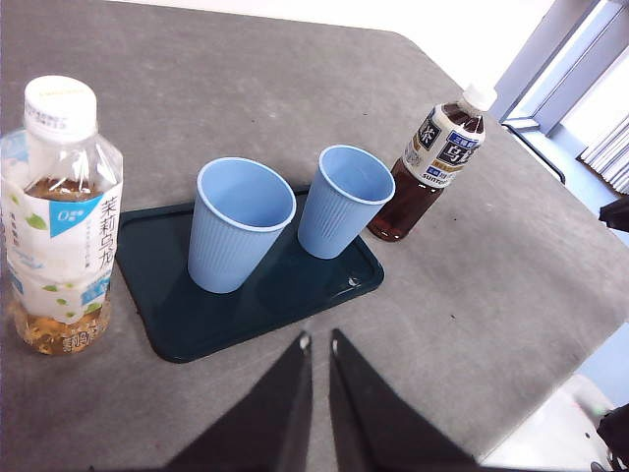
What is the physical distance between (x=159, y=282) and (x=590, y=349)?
55.5 centimetres

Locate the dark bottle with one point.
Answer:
[432, 167]

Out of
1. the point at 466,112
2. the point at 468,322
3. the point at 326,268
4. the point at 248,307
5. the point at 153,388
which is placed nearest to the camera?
the point at 153,388

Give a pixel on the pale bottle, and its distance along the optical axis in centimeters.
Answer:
[59, 217], 22.9 centimeters

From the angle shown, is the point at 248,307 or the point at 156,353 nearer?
the point at 156,353

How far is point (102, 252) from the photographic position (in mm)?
257

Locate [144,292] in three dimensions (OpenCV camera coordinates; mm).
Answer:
(-155, 49, 393)

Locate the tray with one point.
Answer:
(198, 325)

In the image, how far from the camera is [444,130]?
0.46 meters

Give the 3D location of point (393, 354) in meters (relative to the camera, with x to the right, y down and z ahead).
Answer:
(0.075, 0.123, 0.464)

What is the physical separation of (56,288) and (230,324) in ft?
0.54

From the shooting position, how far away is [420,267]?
57.1 centimetres

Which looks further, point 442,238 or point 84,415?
point 442,238

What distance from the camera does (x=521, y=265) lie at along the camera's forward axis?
0.67 meters

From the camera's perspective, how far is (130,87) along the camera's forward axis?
1.876ft

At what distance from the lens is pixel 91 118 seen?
21.6 cm

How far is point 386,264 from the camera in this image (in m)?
0.55

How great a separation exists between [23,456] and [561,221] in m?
0.83

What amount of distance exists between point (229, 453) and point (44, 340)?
0.31m

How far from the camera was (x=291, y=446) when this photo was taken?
0.286 feet
